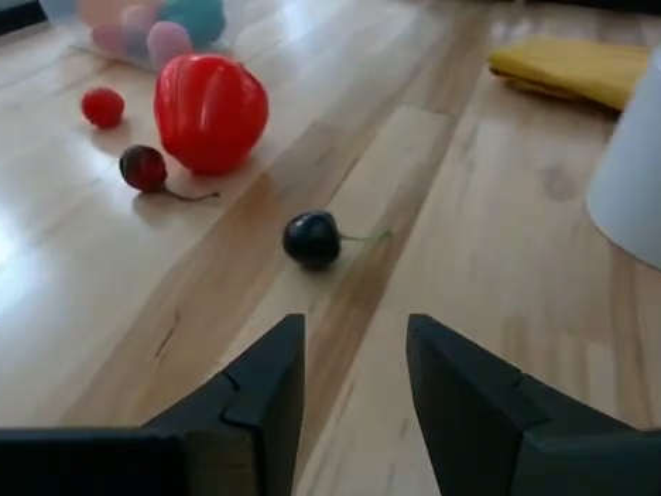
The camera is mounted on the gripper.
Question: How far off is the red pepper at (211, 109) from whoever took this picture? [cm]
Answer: about 22.3 cm

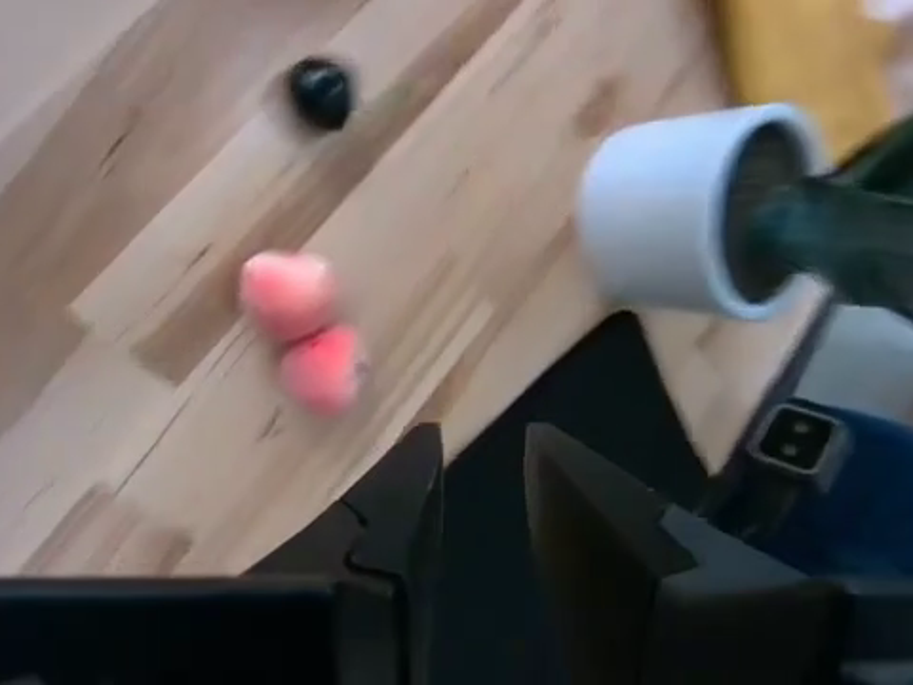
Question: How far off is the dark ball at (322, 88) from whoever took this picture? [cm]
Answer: about 20.8 cm

